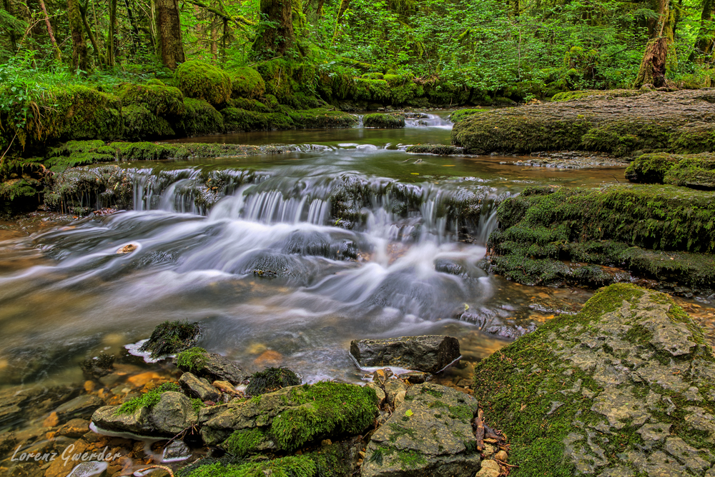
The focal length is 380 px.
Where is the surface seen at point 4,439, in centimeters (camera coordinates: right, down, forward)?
(-215, 122, 233)

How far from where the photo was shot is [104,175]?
7.41 meters

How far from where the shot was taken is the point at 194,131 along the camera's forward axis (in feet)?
38.6

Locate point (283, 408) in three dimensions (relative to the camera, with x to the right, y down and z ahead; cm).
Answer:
(-40, 93, 209)

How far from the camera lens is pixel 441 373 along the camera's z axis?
2949 mm

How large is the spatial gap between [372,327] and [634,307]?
226 centimetres

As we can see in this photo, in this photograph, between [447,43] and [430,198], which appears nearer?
[430,198]

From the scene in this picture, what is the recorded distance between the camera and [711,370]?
5.71 ft

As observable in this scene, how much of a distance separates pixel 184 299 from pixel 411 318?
8.71 ft

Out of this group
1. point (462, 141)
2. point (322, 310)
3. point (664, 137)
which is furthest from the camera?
point (462, 141)

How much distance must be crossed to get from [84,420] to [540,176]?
21.2 feet

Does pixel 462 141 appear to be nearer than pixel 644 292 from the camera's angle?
No

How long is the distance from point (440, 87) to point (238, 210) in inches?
583

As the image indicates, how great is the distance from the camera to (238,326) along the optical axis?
3877 mm

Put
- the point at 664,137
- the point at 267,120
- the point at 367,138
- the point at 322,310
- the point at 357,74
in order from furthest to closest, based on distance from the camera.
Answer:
the point at 357,74 → the point at 267,120 → the point at 367,138 → the point at 664,137 → the point at 322,310

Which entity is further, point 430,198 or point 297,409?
point 430,198

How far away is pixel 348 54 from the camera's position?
58.6ft

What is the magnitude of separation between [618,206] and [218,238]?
17.9 feet

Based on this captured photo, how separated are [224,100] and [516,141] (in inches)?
364

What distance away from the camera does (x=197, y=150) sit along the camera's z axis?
899cm

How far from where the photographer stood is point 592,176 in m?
6.10

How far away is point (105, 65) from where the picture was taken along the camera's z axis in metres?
12.6

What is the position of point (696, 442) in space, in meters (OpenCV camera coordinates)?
(1.35, 0.81, 1.53)
